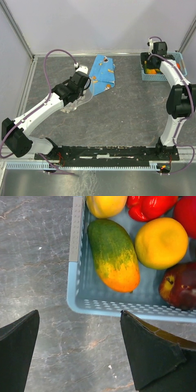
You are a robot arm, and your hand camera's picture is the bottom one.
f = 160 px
Can the hand, opened 3 cm, get around the green-orange fruit at <114, 253>?
no
How long is the green-orange fruit at <114, 253> in reality (centimetres)?
11.3 cm
